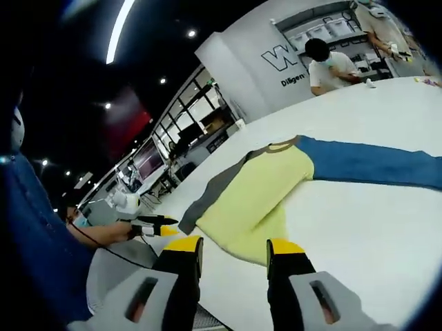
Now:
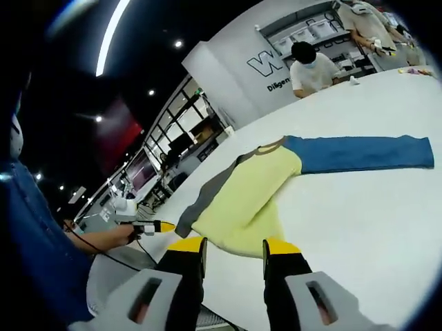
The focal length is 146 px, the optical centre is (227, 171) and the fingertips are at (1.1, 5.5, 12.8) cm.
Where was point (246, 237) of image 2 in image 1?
[252, 241]
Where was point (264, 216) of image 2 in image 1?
[272, 221]
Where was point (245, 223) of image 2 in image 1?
[252, 225]
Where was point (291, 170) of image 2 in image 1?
[303, 174]
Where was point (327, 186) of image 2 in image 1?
[338, 196]
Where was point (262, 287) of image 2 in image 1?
[266, 288]
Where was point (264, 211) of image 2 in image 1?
[272, 215]
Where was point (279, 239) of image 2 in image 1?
[284, 240]
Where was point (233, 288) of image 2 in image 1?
[235, 293]
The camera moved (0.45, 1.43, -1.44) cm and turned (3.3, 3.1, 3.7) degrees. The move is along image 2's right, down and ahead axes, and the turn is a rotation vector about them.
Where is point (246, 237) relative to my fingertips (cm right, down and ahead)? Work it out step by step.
In image 1: (252, 241)
Lens distortion: too large to triangulate
Estimated depth ~ 22.6 cm
Right of the camera ~ 3.2 cm
Down from the camera ~ 11.1 cm
Offset = (right, down, depth) - fingertips = (3.2, 11.1, 22.6) - (1.1, 5.5, 12.8) = (2.1, 5.6, 9.8) cm
Would the fingertips close on that exact spot? no
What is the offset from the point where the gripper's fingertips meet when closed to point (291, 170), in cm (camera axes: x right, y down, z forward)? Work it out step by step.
In image 1: (303, 174)
Lens distortion: small
With the camera's turn undone = (303, 174) rotated by (-3.3, -3.1, -3.7) degrees = (294, 178)
Disparity in y = 178 - 170 = 8 px, too small to triangulate
Estimated depth ~ 29.1 cm
Right of the camera ~ 13.6 cm
Down from the camera ~ -0.2 cm
Offset = (right, down, depth) - fingertips = (13.6, -0.2, 29.1) - (1.1, 5.5, 12.8) = (12.5, -5.7, 16.3) cm
Would the fingertips close on that exact spot? no
